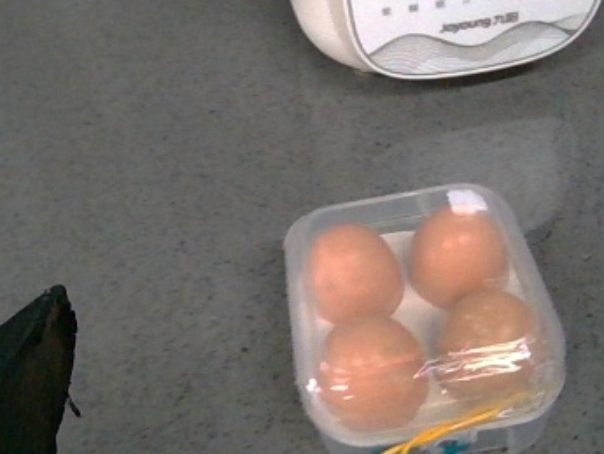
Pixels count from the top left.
**Question:** i need the depth for the surface at [419, 162]
In millimetres, please.
**Answer:** 417

**Question:** i need the depth for the box seen at [421, 340]
In millimetres, please.
**Answer:** 276

**Question:** i need the depth for the egg seen at [373, 367]
In millimetres, please.
**Answer:** 260

**Question:** i need the depth for the surface at [105, 314]
In millimetres, please.
**Answer:** 370

**Question:** i need the depth for the surface at [268, 274]
In millimetres, please.
**Answer:** 374

**Question:** i need the depth for the surface at [252, 186]
In millimetres, please.
**Answer:** 422

